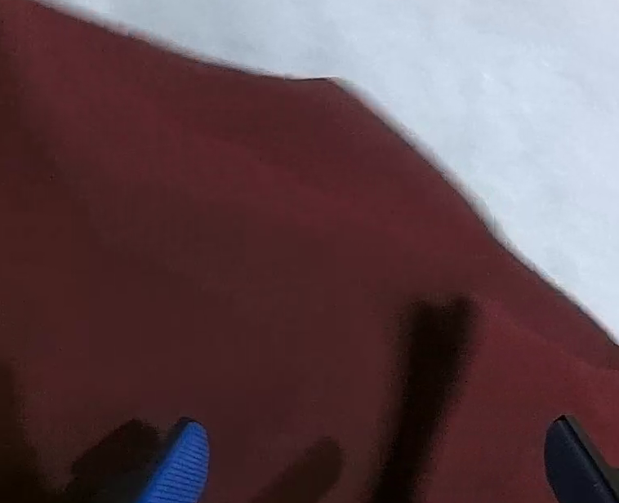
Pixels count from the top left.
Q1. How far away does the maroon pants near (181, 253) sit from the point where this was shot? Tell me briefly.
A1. About 0.157 meters.

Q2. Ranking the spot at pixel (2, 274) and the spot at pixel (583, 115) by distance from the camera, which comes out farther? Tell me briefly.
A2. The more distant is the spot at pixel (583, 115).

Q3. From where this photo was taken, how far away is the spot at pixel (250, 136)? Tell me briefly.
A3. Roughly 0.183 meters from the viewpoint.

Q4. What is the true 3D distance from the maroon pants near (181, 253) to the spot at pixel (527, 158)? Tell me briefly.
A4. I'd say 0.218 meters.

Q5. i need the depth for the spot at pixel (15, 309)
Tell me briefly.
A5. 0.132 meters.

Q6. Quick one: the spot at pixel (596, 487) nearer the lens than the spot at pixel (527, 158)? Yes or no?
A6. yes

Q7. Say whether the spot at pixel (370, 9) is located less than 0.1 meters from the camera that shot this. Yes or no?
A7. no

